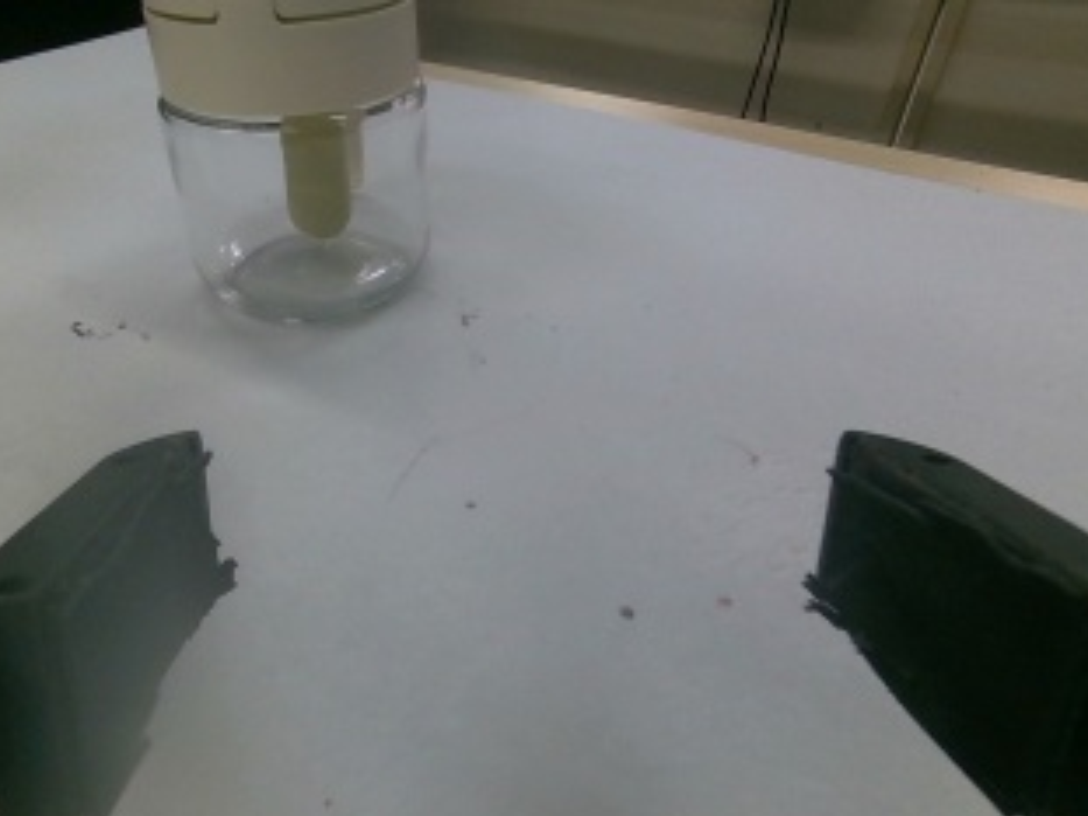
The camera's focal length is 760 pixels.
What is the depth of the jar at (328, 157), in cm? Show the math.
Physical size ~ 7.6 cm
Endpoints: (173, 162), (421, 155)
Size in pixels = sqrt((421 - 173)**2 + (162 - 155)**2) = 248 px
Depth = focal length * physical size / size in pixels = 760 * 7.6 / 248 = 23.3 cm
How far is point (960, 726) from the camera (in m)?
0.074
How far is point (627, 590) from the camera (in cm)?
16.9
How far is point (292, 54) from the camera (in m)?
0.201
